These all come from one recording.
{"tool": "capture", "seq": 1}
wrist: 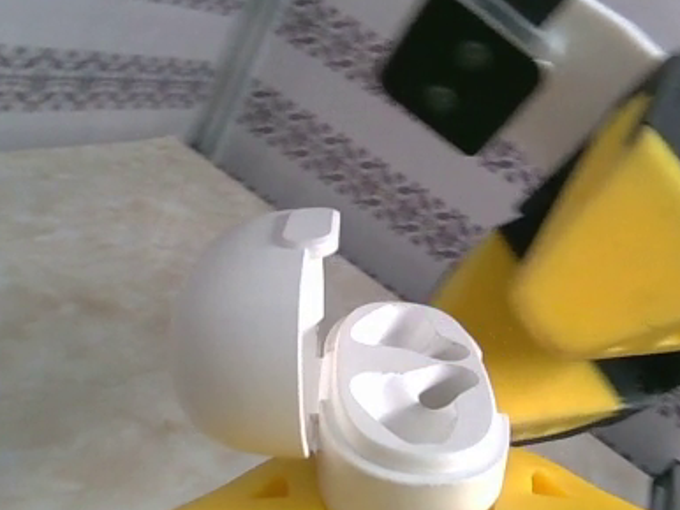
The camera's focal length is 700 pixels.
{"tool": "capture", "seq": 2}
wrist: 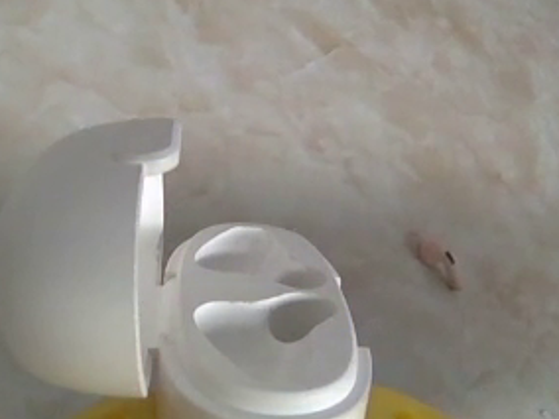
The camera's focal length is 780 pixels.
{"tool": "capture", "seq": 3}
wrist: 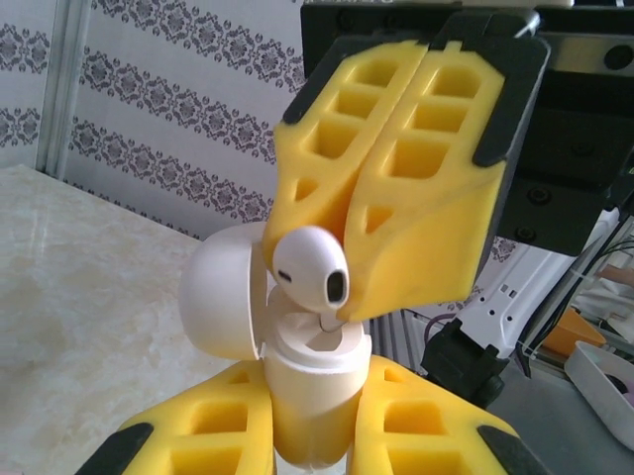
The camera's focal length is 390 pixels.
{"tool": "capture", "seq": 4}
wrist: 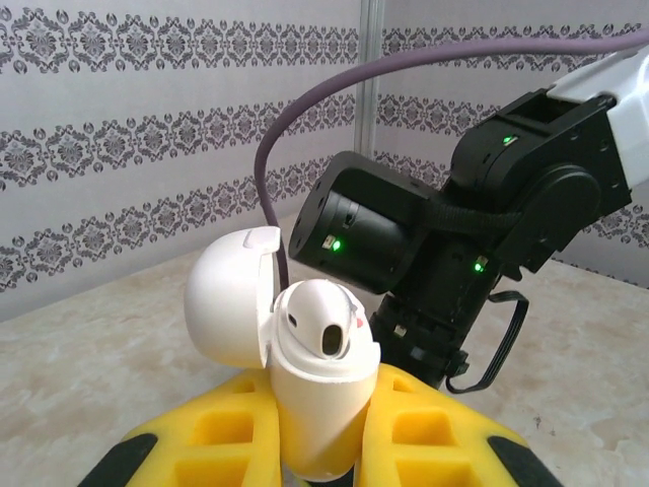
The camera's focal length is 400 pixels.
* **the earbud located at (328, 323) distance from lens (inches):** 2.7
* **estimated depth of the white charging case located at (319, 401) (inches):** 2.8
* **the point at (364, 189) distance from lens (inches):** 8.3
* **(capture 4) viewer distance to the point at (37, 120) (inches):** 20.0
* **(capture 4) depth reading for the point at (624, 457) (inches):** 14.3
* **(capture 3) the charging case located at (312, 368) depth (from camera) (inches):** 2.7
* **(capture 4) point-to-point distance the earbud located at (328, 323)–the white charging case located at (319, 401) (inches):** 0.6
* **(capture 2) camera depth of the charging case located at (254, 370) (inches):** 2.9
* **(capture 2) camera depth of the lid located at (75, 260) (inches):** 2.7
